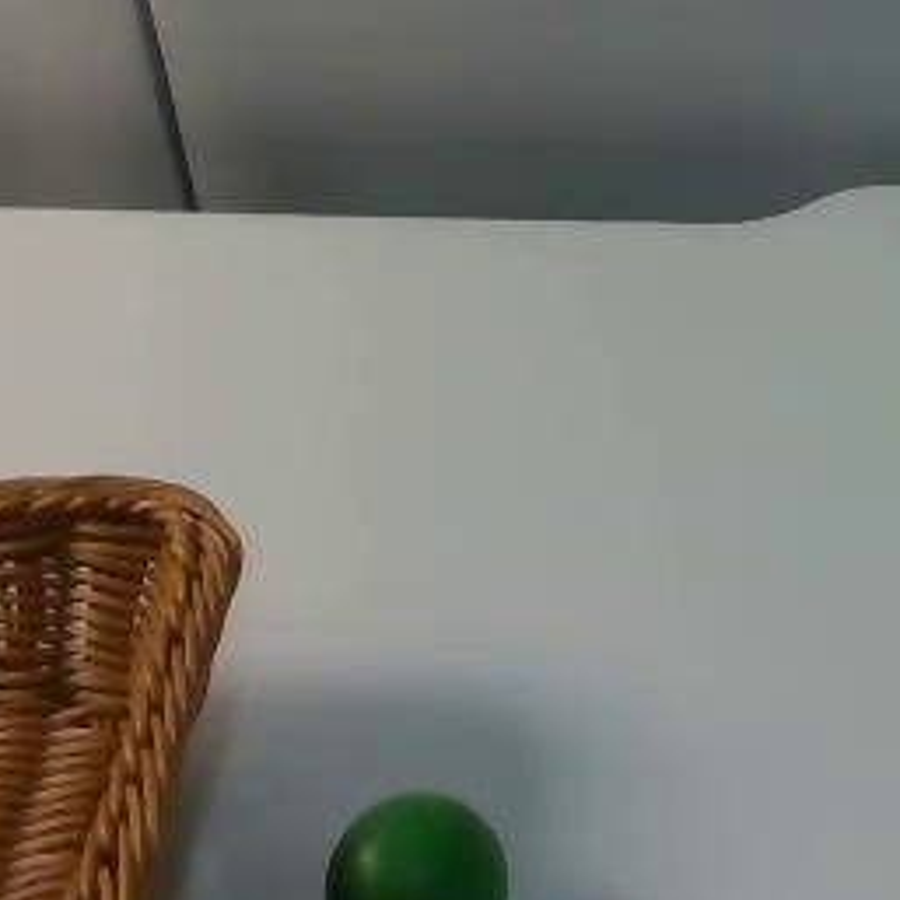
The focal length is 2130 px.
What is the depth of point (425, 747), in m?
0.579
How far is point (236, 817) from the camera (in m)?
0.561
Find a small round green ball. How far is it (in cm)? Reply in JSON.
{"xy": [421, 887], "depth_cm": 50.0}
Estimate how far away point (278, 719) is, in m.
0.589
